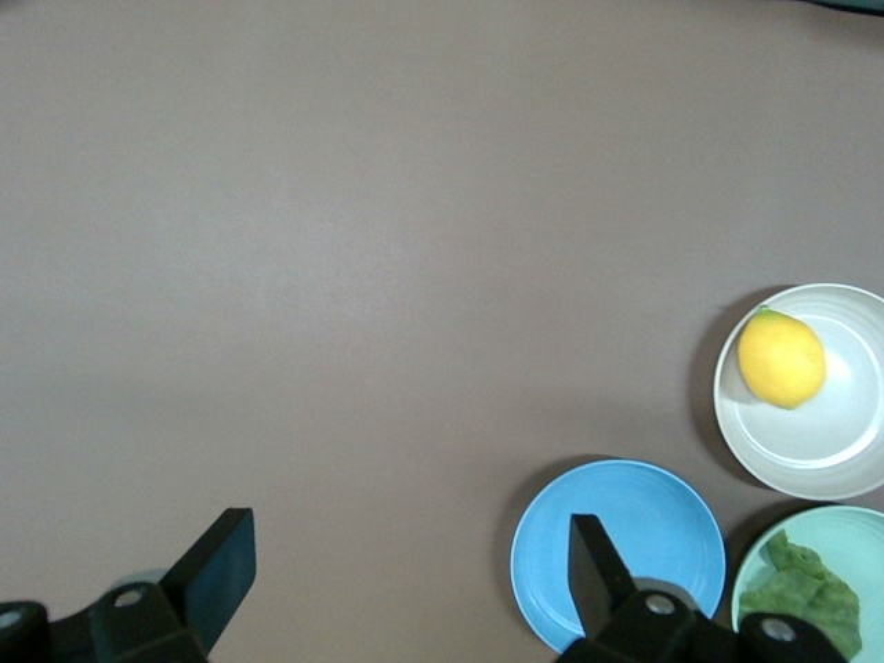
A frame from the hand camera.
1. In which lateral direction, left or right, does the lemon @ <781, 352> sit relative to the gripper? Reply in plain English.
To grasp the lemon @ <781, 352>, the jaws have to slide right.
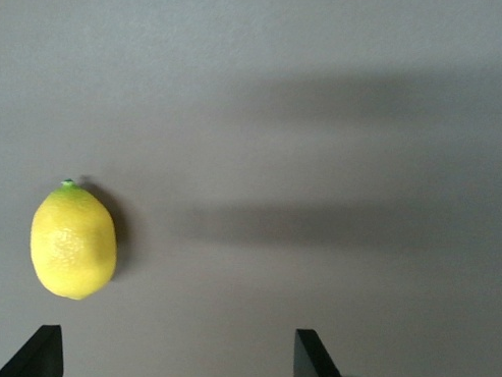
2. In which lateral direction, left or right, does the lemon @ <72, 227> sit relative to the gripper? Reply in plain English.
To grasp the lemon @ <72, 227>, the jaws have to slide left.
